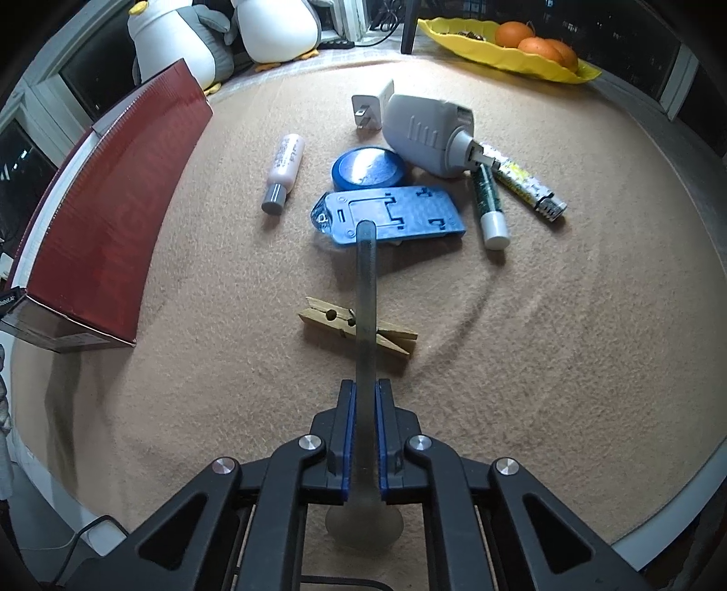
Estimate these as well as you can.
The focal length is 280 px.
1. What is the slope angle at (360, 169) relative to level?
About 2 deg.
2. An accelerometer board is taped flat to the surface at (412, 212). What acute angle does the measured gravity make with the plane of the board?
About 80 deg.
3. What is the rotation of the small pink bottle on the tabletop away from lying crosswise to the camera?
About 85 deg.
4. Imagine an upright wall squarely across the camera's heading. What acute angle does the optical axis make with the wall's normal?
About 66 deg.
